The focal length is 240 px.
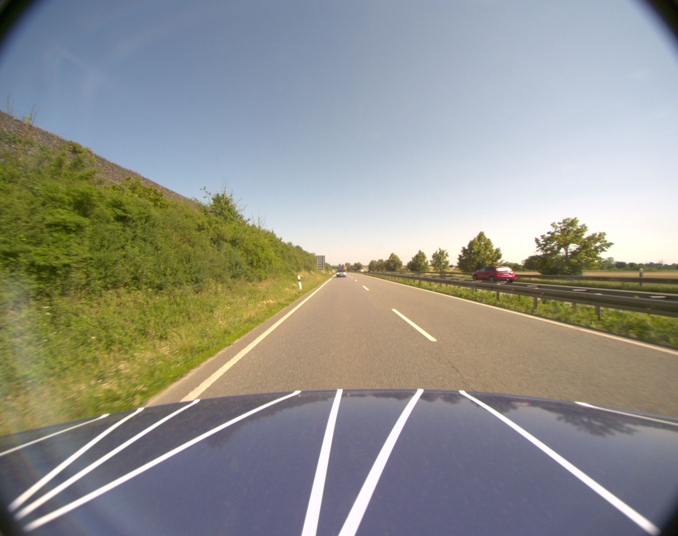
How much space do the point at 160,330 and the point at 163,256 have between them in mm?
3925

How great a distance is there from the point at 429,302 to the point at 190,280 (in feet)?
34.4

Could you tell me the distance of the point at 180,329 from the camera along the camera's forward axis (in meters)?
6.89

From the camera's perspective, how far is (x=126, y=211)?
25.8 ft

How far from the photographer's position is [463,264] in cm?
3924

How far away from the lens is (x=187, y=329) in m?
7.14

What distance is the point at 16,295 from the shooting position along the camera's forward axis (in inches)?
195

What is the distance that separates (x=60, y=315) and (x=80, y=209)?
110 inches

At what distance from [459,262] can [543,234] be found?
15777 mm

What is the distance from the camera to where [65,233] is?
5874mm

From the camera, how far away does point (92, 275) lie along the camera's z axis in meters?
6.28

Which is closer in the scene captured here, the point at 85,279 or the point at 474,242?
the point at 85,279

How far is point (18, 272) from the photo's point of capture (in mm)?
4898

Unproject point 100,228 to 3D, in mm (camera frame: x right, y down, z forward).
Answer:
(-7230, -1284, 7190)

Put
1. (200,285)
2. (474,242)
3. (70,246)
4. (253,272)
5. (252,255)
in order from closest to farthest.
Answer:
(70,246) → (200,285) → (253,272) → (252,255) → (474,242)

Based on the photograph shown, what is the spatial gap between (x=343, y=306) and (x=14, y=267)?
892 cm

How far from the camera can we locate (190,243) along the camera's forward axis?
12.0 metres

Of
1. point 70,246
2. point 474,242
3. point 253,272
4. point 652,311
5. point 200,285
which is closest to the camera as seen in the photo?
point 652,311

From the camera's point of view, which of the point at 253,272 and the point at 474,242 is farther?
the point at 474,242

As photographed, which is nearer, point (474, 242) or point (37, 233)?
point (37, 233)

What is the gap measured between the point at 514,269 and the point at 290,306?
1823cm

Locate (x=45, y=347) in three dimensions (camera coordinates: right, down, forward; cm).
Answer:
(-547, 142, 443)

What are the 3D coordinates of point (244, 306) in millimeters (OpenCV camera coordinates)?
(-4456, 1662, 11026)
